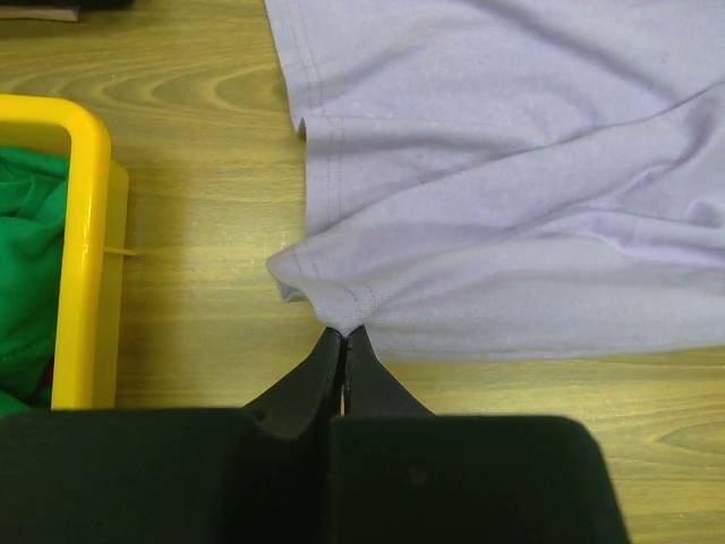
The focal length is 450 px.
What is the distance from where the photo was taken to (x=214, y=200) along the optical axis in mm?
253

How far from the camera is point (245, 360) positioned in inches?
9.96

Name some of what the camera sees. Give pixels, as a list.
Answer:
- hem (339,304)

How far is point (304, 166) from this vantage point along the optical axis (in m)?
0.256

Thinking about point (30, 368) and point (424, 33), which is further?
point (424, 33)

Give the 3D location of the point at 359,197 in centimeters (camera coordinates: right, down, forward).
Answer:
(-0.3, -4.6, 25.4)

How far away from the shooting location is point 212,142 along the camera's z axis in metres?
0.254

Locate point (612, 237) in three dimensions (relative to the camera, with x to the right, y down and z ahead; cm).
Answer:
(14.3, -2.3, 25.5)

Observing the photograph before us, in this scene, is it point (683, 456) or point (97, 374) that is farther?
point (683, 456)

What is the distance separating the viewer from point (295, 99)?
0.252 meters

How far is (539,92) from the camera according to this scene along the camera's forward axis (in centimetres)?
26.5

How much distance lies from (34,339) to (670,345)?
0.336m

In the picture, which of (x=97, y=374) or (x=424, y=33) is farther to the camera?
(x=424, y=33)

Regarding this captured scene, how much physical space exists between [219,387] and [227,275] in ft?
0.208

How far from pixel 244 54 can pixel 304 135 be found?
58 millimetres

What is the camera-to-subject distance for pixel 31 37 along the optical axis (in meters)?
0.249

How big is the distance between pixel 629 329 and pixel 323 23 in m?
0.248

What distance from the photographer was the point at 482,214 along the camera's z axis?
25.1 cm
